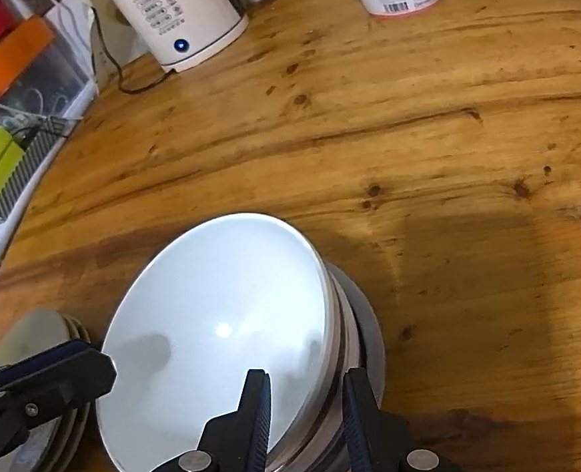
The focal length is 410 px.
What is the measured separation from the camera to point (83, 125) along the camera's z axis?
23.93 inches

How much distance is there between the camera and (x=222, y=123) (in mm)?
381

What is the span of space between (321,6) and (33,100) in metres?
0.593

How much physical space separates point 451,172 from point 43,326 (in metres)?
0.313

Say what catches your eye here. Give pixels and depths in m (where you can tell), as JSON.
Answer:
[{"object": "metal bowl", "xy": [361, 328]}, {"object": "round wooden table", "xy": [502, 155], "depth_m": 0.224}, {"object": "white bowl", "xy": [208, 303], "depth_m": 0.178}, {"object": "electric kettle", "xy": [175, 1], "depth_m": 0.448}]

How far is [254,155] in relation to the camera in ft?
1.069

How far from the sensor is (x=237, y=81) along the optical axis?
1.401 feet

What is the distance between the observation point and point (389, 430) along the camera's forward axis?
8.6cm

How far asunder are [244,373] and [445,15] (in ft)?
1.230

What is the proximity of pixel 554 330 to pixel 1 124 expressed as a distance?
86.2 cm

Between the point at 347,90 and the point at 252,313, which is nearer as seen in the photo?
the point at 252,313

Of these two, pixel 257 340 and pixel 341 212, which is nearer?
pixel 257 340

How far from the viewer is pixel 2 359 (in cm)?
28.5

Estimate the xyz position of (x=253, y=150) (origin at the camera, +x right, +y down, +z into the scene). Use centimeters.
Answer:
(-3.1, -7.0, 33.1)

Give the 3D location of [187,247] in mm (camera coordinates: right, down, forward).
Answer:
(-44, 4, 174)

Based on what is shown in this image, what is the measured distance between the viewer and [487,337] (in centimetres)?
16.9

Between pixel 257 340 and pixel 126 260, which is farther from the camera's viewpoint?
pixel 126 260

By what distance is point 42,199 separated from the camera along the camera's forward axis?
0.510 metres
